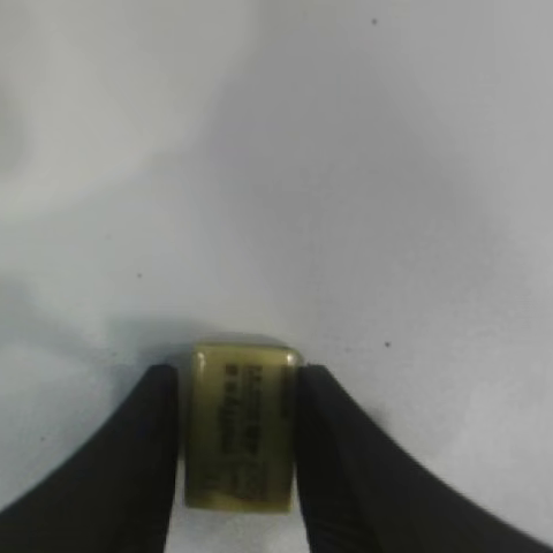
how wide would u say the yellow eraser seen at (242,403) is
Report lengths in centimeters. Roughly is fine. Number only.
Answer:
2
